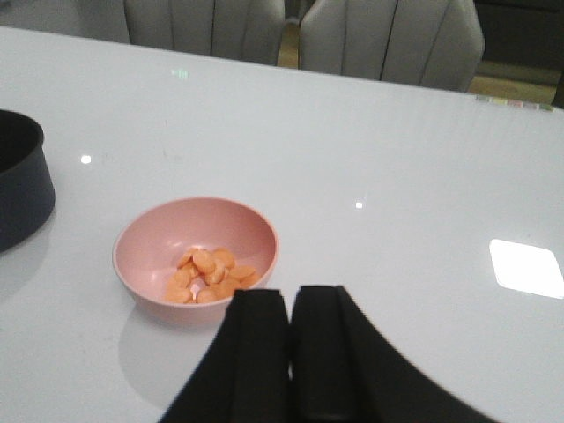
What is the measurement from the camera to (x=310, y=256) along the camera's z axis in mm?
439

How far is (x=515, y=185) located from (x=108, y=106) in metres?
0.598

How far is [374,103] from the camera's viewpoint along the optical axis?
0.763m

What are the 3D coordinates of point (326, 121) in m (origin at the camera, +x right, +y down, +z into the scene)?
(0.075, -0.128, 0.694)

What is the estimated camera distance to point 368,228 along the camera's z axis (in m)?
0.484

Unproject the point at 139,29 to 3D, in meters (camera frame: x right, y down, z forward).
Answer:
(-0.411, -0.505, 1.286)

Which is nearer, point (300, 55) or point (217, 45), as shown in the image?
point (300, 55)

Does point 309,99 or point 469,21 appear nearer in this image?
point 309,99

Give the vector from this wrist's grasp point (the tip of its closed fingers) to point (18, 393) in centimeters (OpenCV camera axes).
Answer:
(-18.8, 10.4, 19.2)

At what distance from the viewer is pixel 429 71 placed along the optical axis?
1.182m

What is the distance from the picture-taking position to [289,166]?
1.892ft

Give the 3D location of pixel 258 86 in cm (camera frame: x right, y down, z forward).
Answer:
(-3.8, -20.7, 78.7)

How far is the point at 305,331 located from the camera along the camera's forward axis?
89mm

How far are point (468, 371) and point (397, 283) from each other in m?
0.098

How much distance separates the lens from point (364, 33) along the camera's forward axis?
121.4cm

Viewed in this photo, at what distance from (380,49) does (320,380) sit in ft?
4.187

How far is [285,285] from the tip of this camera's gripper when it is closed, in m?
0.293

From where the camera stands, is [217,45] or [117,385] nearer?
[117,385]

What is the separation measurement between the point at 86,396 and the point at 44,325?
0.079m

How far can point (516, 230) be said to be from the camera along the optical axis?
503mm

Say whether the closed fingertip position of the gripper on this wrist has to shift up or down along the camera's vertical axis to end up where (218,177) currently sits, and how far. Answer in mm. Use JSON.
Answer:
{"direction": "up", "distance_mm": 62}

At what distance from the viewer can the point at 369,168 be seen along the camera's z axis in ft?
1.928

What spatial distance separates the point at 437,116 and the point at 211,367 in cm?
73.5

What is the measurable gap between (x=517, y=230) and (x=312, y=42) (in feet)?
2.726

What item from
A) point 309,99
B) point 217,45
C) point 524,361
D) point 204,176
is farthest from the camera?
point 217,45

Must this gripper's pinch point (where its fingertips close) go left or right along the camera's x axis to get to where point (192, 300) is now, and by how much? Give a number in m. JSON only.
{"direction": "left", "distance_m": 0.078}

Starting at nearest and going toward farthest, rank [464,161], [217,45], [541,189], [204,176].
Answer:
1. [204,176]
2. [541,189]
3. [464,161]
4. [217,45]
